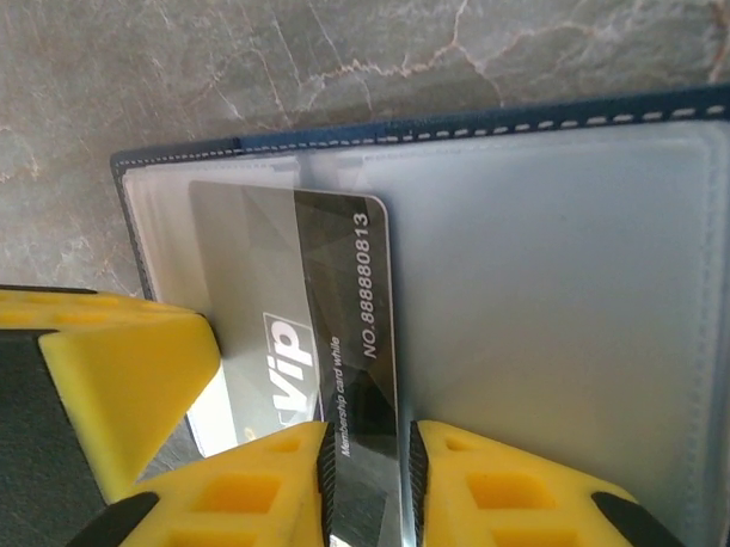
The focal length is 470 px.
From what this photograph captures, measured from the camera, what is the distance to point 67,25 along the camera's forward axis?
0.14 meters

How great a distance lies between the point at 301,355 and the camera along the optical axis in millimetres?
101

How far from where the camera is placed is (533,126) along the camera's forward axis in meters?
0.06

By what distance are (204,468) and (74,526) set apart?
0.120 ft

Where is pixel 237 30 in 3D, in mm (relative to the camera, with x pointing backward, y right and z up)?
(-96, -27, 51)

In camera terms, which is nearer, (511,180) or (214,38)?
(511,180)

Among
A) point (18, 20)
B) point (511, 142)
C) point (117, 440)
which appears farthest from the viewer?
point (18, 20)

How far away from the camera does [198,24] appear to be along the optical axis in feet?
0.34

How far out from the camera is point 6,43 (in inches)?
6.49

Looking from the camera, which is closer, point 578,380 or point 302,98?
point 578,380

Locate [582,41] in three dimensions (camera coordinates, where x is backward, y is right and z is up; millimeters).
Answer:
(-60, 28, 30)

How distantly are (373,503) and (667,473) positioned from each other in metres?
0.06

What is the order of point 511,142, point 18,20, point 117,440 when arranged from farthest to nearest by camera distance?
point 18,20 > point 117,440 > point 511,142

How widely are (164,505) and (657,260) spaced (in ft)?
0.23

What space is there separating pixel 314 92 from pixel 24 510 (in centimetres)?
9.1

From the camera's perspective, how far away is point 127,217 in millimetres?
153

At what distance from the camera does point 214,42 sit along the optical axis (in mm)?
101

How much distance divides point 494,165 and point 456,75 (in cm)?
1.6

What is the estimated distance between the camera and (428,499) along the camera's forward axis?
0.07 meters

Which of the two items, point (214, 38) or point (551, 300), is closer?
point (551, 300)

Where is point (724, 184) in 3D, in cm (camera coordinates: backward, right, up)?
(-5.2, 4.1, 1.0)

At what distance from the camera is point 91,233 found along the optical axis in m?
0.18

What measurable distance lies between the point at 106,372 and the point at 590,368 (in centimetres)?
8.5
